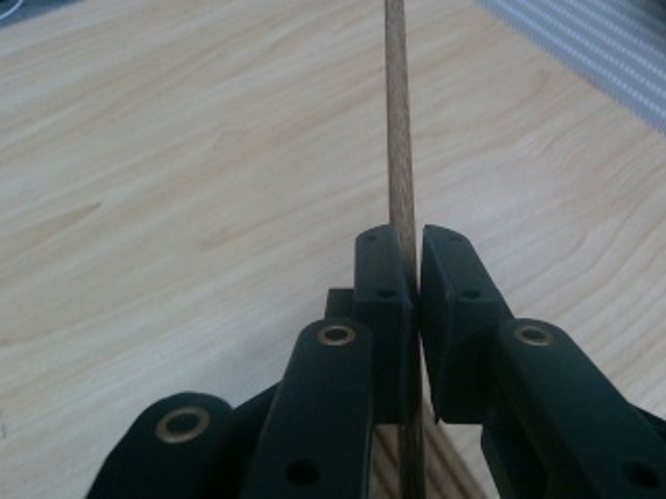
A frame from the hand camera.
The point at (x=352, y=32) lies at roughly 29.1 cm from the camera.
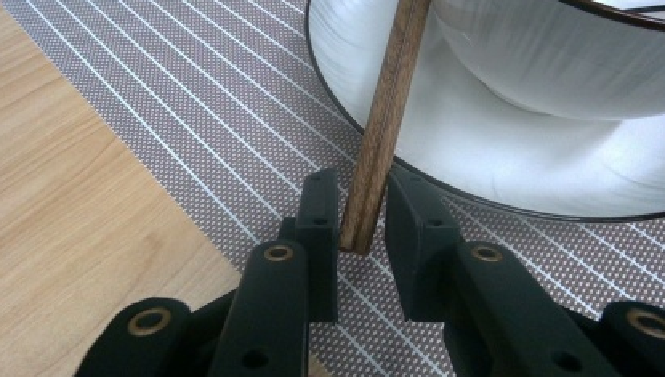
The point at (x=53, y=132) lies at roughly 15.9 cm from the camera.
